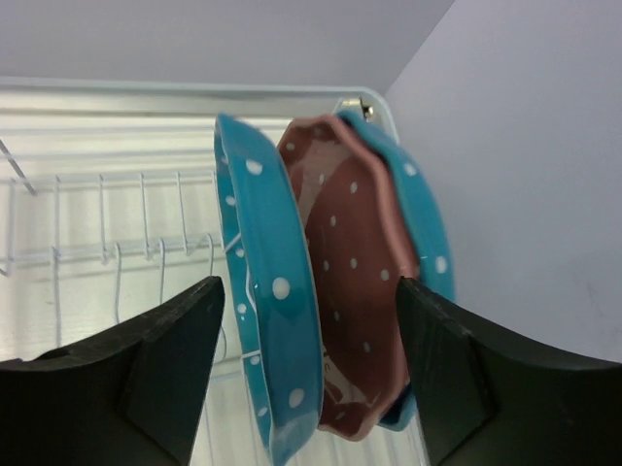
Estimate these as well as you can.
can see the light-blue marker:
False.
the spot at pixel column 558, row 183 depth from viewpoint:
0.266 meters.
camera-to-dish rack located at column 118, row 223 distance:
0.317 meters.
